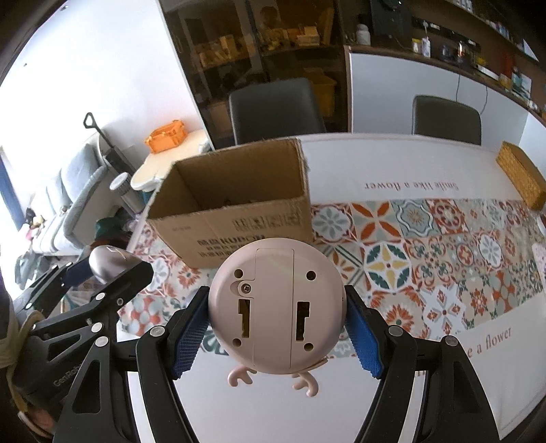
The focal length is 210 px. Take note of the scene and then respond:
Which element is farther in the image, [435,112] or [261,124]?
[261,124]

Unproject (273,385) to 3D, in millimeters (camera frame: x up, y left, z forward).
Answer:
(-215, 4, 244)

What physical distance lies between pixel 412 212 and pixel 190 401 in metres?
0.539

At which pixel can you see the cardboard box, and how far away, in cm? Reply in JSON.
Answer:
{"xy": [236, 212], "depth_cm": 24.5}

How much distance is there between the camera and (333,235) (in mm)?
373

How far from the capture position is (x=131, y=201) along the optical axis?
1345 millimetres

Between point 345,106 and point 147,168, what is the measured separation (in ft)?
4.488

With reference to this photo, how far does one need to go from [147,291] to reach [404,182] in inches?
24.63

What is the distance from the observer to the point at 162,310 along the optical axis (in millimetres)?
342

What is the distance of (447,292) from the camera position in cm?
26.0

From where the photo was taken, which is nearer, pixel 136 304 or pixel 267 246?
pixel 267 246

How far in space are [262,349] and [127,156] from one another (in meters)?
2.234

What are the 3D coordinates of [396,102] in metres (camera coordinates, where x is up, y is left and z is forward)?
(0.672, -0.610, 0.784)

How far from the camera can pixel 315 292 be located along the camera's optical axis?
89mm

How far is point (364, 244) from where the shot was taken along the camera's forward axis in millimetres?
350

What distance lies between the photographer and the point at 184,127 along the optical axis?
140.5cm

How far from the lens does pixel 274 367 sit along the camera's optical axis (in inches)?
3.26

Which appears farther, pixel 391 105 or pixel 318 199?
pixel 391 105
